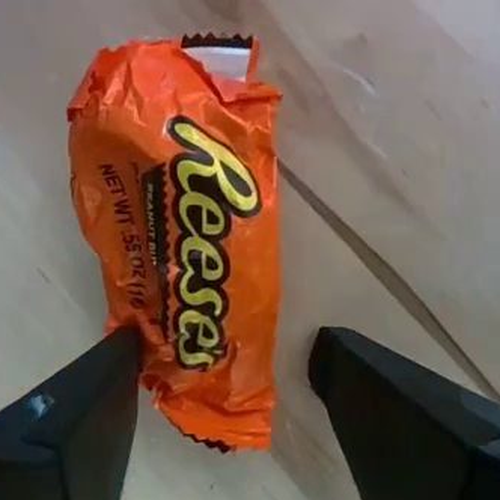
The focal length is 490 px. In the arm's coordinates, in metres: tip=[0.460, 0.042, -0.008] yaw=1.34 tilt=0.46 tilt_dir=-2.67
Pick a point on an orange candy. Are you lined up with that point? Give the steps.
Orange candy: at (187, 235)
Where the gripper would land: (242, 351)
Gap right in the picture: about -0.004 m
Gap up in the picture: about 0.025 m
Picture right, in the arm's axes = (cos(yaw), sin(yaw)) = (cos(1.34), sin(1.34)) = (0.229, 0.973)
Picture up, in the arm's axes = (-sin(yaw), cos(yaw)) = (-0.973, 0.229)
Move = gap right * picture right + gap up * picture up = -0.004 * (0.229, 0.973) + 0.025 * (-0.973, 0.229) = (-0.025, 0.002) m
Goal = tip + move = (0.460, 0.042) + (-0.025, 0.002) = (0.435, 0.044) m
Distance to move = sqrt((-0.025)^2 + 0.002^2) = 0.025 m
Lined up (within 0.02 m)? 0.025 >= 0.02, so no
